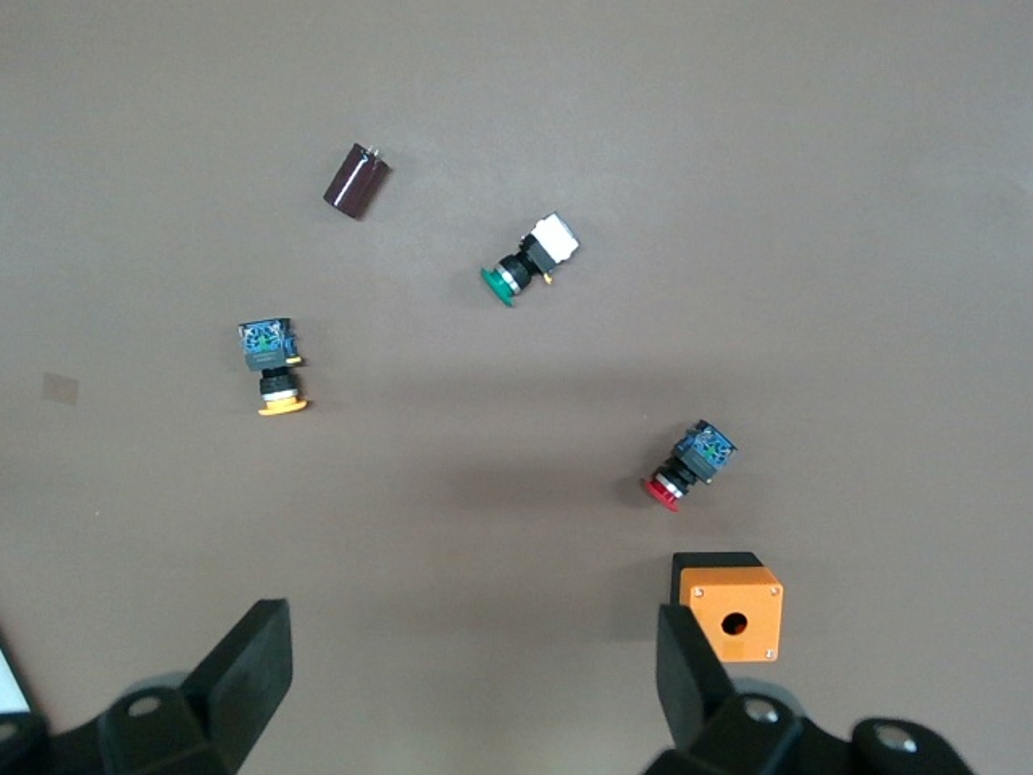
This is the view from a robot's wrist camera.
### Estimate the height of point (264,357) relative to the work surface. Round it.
Measured up from the work surface, point (264,357) is at 0.03m.

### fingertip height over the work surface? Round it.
The fingertips are 0.38m off the work surface.

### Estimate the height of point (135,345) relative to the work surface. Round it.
Point (135,345) is 0.00m above the work surface.

